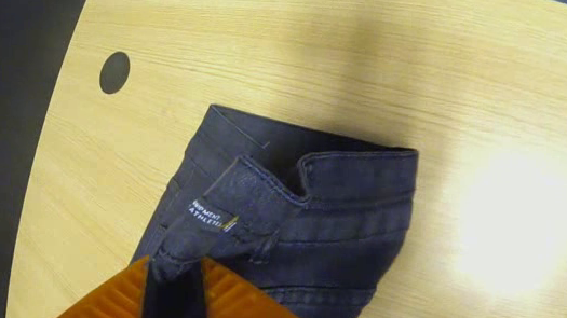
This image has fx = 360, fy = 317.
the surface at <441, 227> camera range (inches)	8.2
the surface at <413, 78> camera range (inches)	8.8
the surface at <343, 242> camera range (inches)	7.1
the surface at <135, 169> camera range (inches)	12.7
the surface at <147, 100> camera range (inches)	12.8
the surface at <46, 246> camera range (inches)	15.3
